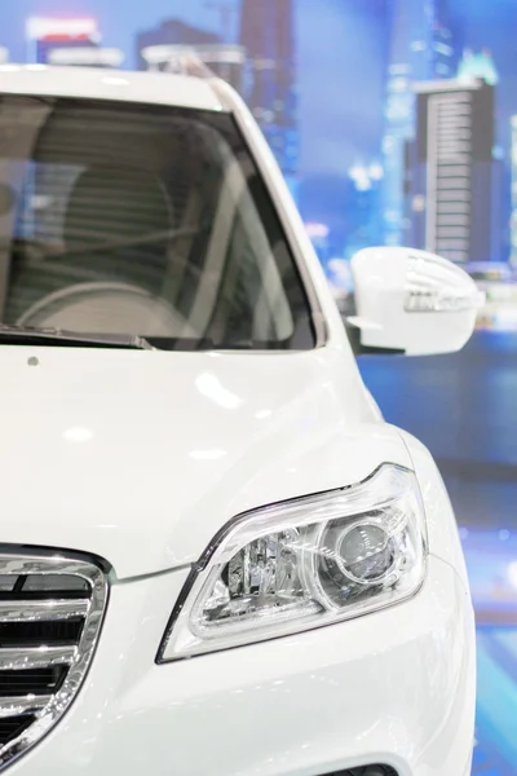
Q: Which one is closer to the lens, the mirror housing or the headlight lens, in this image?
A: headlight lens
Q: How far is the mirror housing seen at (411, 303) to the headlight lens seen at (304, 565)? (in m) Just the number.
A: 1.01
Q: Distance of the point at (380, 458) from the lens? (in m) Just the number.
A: 2.46
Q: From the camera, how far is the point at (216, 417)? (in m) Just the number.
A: 2.47
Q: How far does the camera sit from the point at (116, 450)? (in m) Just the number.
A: 2.34
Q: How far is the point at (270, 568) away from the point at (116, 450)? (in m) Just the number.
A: 0.32
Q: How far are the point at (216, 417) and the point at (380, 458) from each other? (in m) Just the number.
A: 0.29
